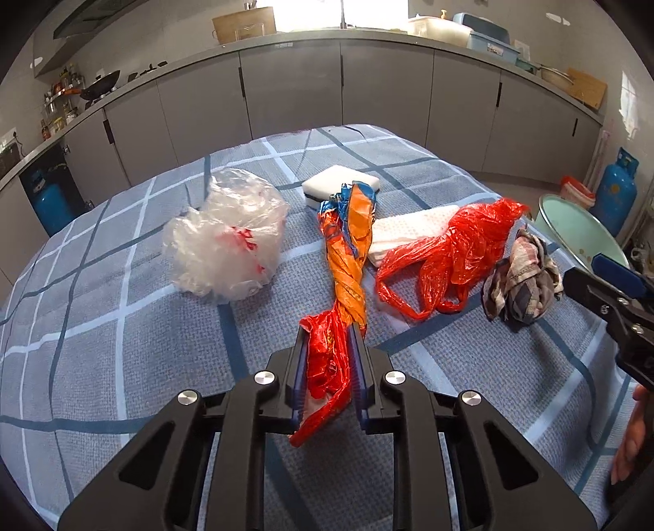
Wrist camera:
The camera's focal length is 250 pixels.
- In the actual world, the surface at <162, 220> is how far from the surface at <240, 70>? Report lengths in centimetres.
- 96.4 cm.
- In the actual world, the surface at <131, 387> is how far from the surface at <150, 188>? Report lengths in centimetres.
- 32.0 cm.
- In the actual world, the surface at <118, 257> is how far from the surface at <305, 298>? Report lengths in centimetres.
- 23.1 cm.
- Depth reading at the surface at <305, 298>? Report lengths in centimetres.
- 17.6 cm.
- Camera-to-surface at <150, 188> range? Report lengths in centimetres.
- 31.5 cm.
- Depth reading at the surface at <162, 220>? Report lengths in centimetres.
- 25.0 cm.
- Need depth of the surface at <131, 387> from the camera. Report lengths in centimetres.
- 12.3 cm.
